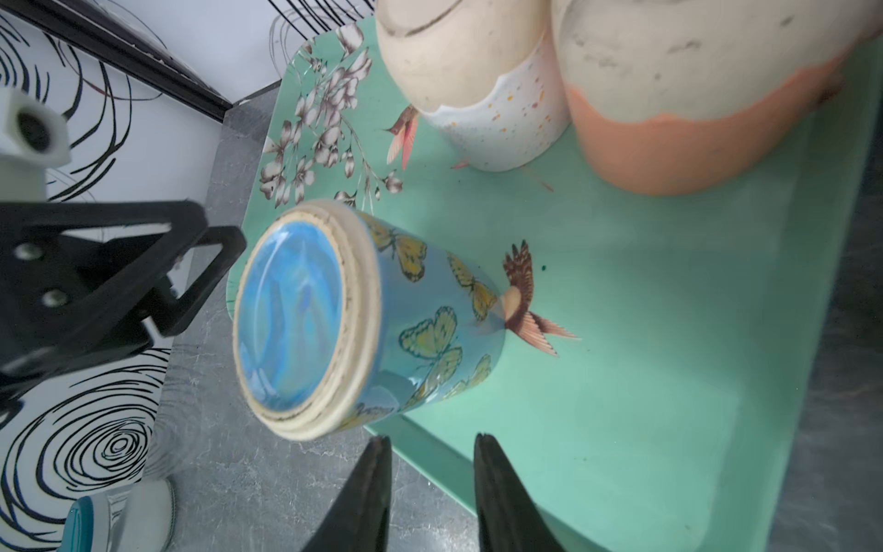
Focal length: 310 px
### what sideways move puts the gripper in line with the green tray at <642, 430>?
9.5 cm to the right

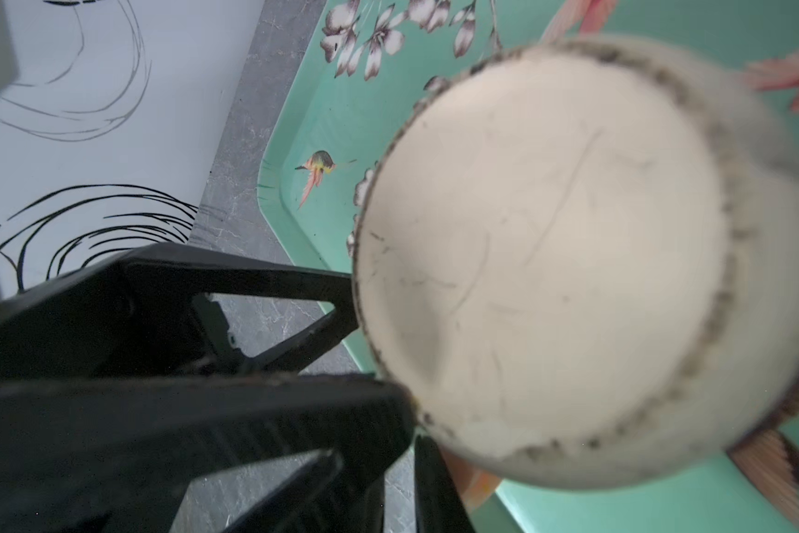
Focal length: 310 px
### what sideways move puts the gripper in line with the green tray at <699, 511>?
9.7 cm to the right

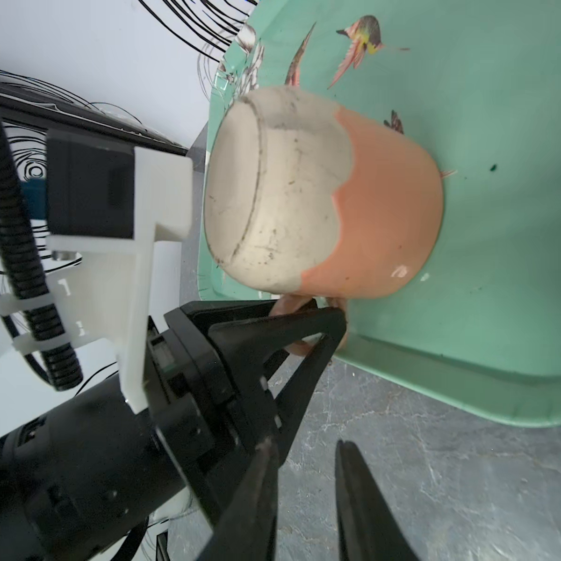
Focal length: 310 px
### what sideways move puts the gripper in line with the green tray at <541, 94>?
9.3 cm to the right

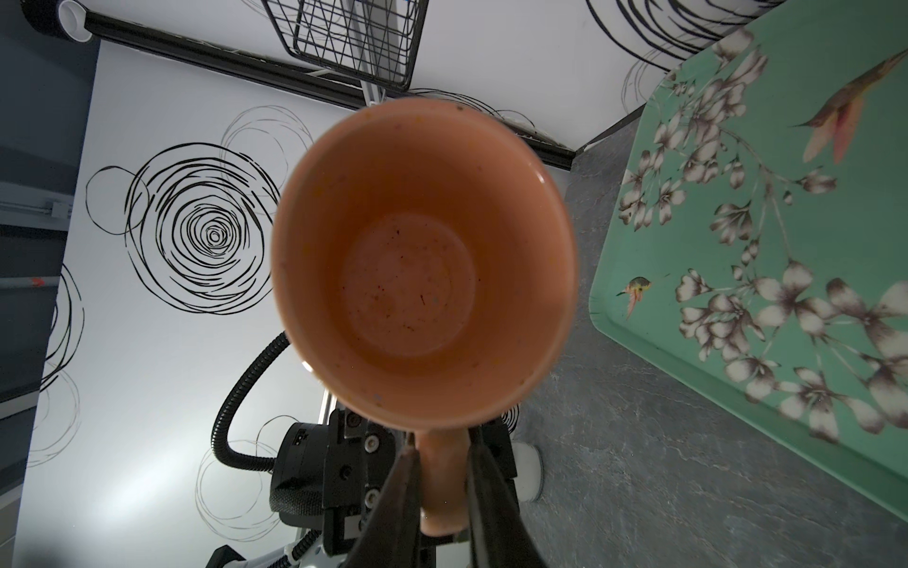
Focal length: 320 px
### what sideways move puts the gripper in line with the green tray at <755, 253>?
25.3 cm to the right

